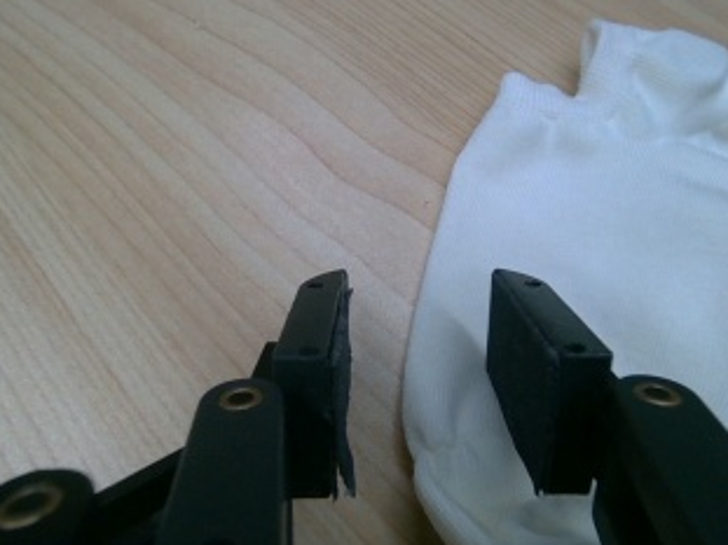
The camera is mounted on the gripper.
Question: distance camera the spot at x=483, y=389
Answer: 3.6 inches

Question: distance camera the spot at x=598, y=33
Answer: 5.5 inches

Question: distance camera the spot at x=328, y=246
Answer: 4.9 inches

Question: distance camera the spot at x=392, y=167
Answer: 5.4 inches

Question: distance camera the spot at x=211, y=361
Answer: 4.3 inches

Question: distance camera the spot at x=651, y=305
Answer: 4.0 inches

